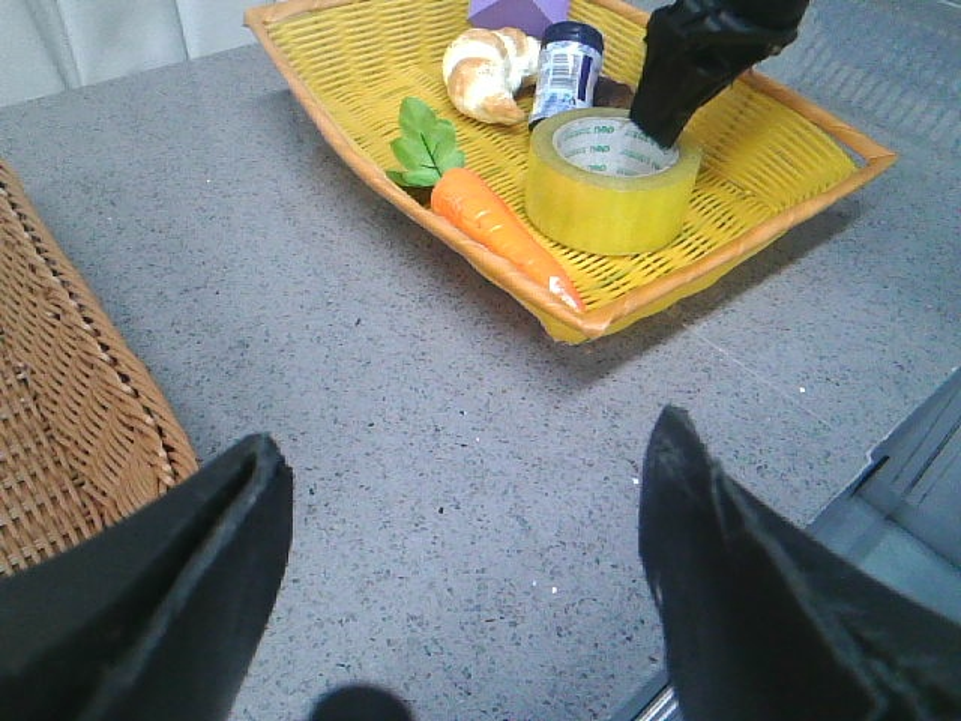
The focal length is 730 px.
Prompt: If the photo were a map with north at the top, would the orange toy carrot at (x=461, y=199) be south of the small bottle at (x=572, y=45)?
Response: Yes.

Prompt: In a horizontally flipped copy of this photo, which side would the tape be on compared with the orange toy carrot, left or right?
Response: Left.

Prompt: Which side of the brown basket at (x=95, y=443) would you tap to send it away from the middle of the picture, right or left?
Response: Right.

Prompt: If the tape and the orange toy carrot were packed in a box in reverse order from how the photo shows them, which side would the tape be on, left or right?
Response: Left.

